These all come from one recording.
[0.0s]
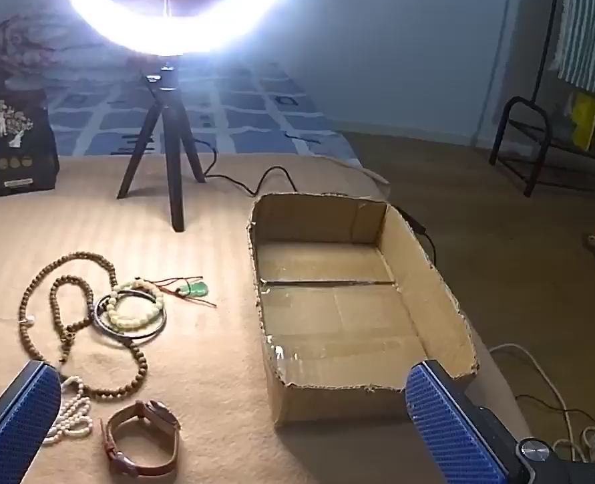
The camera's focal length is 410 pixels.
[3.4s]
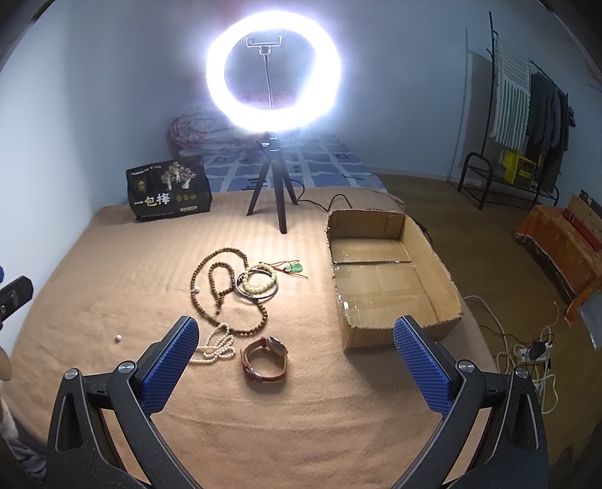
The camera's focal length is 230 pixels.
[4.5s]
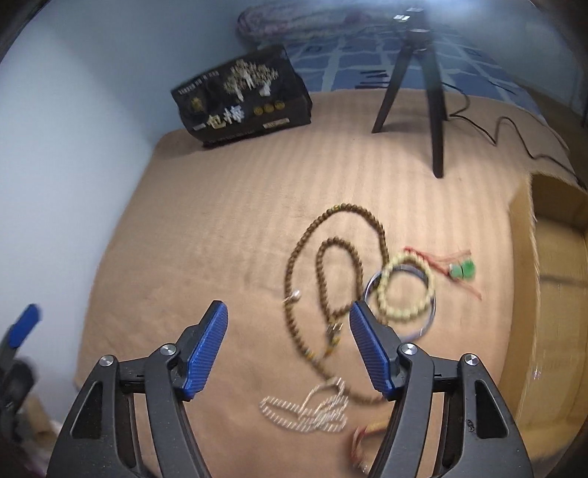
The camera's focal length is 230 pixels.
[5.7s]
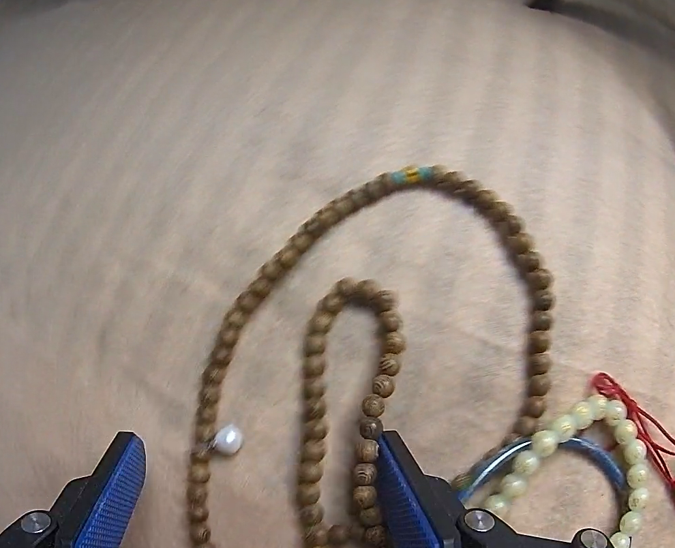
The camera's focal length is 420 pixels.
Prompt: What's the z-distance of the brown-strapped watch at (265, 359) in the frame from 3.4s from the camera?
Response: 27.2 cm

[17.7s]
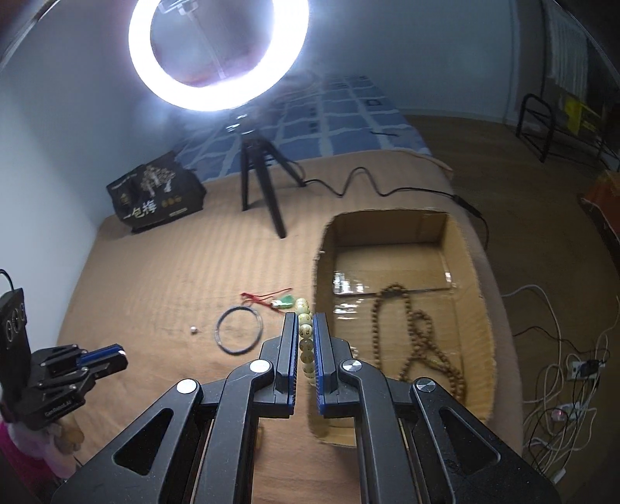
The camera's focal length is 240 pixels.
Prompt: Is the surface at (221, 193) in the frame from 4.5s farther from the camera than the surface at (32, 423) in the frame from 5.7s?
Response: Yes

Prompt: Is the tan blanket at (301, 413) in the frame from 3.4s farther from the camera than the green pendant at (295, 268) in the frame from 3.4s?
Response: No

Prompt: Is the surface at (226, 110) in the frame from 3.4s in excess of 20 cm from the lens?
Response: Yes

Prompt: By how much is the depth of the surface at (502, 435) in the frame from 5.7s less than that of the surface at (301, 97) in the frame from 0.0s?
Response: 105.3 cm

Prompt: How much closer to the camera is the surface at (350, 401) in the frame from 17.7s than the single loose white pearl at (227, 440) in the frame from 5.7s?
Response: 5.0 cm

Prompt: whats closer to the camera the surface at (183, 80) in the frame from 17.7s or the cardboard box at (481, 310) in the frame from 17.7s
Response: The cardboard box at (481, 310) in the frame from 17.7s

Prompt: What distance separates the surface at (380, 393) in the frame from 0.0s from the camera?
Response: 26.9 cm

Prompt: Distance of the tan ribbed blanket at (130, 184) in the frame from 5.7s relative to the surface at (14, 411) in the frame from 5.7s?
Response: 11.0 cm

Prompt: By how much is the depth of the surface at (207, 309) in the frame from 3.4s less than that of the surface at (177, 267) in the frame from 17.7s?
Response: 6.9 cm

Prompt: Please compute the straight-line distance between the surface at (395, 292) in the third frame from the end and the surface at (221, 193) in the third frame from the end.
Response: 29.3 cm

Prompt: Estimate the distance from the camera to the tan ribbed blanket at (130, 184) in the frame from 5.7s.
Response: 15.7 cm

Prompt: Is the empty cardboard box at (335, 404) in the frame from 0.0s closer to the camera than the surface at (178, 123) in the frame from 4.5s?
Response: Yes

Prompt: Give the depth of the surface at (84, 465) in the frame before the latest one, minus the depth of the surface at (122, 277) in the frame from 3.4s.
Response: -25.9 cm

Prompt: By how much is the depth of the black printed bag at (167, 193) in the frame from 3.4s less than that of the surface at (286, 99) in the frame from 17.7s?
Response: 36.4 cm

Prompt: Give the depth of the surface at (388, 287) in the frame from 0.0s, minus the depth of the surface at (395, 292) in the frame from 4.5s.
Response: 24.5 cm

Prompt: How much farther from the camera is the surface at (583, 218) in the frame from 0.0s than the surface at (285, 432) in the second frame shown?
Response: 139.2 cm

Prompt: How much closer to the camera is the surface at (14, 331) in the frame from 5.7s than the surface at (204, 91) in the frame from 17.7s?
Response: 10.7 cm

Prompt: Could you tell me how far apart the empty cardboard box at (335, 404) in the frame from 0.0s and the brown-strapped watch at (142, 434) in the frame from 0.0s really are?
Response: 14.6 cm

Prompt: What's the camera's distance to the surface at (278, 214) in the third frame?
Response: 29.6 cm

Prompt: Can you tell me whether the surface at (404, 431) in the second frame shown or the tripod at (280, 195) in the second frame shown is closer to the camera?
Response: The surface at (404, 431) in the second frame shown

